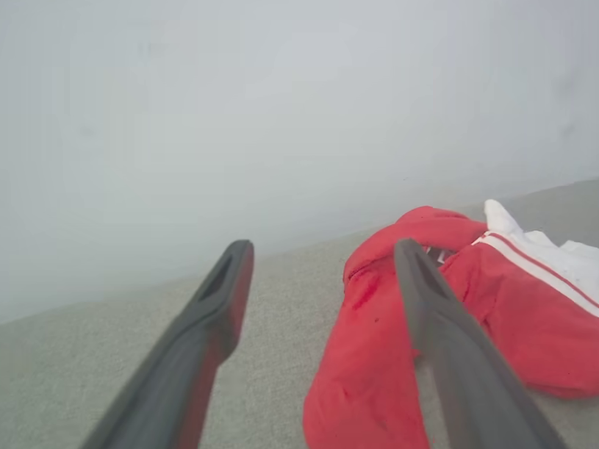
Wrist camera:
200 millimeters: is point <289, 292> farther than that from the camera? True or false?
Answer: True
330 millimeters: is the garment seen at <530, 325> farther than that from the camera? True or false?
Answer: False
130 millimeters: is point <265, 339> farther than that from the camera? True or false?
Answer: True
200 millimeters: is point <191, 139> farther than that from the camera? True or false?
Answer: True
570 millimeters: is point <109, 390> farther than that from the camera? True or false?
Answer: False
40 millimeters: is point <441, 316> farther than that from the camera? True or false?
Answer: True
